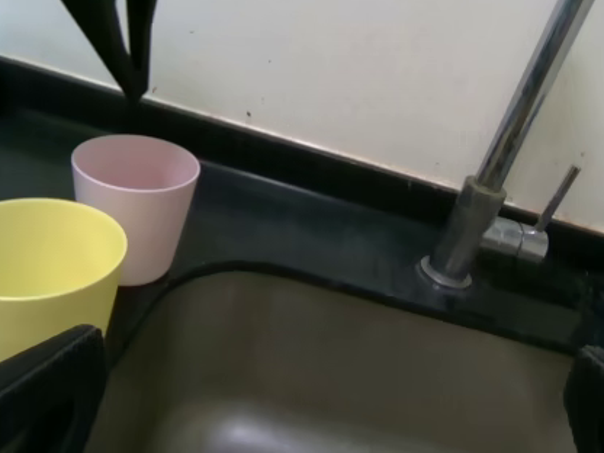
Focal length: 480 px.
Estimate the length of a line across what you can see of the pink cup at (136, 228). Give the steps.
True span ≈ 10.4 cm
Edges: (136, 135), (136, 285)
Span in pixels = 285 − 135 = 150 px
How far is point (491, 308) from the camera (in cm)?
43.8
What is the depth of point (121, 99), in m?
0.493
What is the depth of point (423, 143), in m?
0.517
